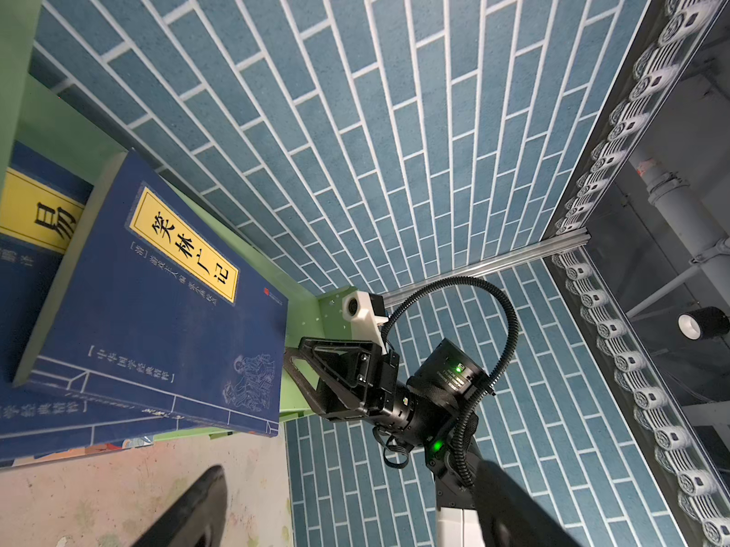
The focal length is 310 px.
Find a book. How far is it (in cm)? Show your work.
Position in the image: (159, 333)
Edge pixels: (144, 412), (188, 206)
Span in pixels = sqrt((188 - 144)^2 + (412 - 206)^2) = 211 px
Real span ≈ 12.7 cm
Distance from the camera = focal length * real span / span in pixels = 310 * 12.7 / 211 = 18.7 cm
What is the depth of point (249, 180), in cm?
50.2
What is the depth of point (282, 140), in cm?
44.9
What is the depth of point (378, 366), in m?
0.300
